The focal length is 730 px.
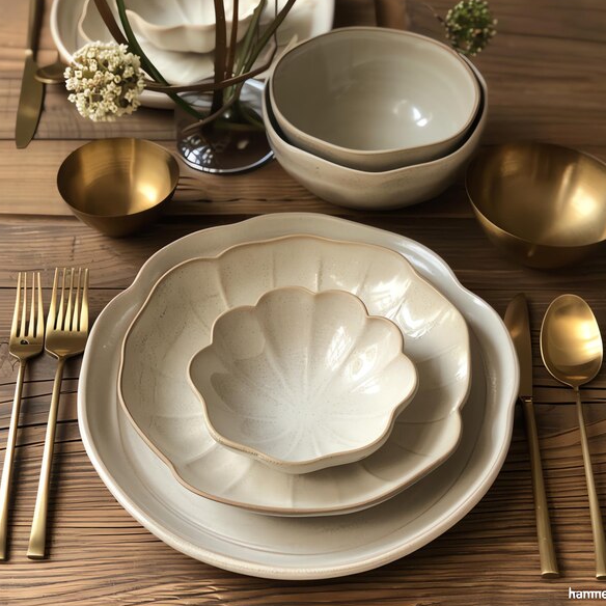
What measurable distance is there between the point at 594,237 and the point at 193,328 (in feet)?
1.53

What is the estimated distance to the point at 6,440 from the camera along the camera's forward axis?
0.67 metres

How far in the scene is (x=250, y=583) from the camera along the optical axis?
0.60 m

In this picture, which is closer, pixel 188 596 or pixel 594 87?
pixel 188 596

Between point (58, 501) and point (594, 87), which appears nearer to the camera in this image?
point (58, 501)

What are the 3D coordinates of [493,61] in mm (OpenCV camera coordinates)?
(284, -360, 1079)

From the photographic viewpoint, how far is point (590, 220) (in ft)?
2.76

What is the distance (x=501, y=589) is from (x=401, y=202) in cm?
43

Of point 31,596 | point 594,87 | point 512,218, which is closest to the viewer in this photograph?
point 31,596

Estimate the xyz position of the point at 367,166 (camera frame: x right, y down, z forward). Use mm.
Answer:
(72, -151, 803)

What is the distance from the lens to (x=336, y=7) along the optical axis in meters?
1.13

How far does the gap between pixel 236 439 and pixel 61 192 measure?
378 millimetres

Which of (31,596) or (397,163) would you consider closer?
(31,596)

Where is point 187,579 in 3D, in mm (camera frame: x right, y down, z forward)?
(-95, 227, 599)

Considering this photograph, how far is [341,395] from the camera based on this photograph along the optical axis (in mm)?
679

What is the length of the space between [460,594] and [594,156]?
0.59 metres

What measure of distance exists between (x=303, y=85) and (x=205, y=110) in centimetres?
14

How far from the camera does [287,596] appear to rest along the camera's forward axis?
1.94ft

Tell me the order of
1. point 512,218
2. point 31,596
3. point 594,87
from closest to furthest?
point 31,596 < point 512,218 < point 594,87

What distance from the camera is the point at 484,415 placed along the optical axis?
0.66 metres

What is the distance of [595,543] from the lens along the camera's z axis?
2.01 feet

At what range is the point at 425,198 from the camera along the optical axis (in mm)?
857

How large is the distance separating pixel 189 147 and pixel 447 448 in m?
0.54
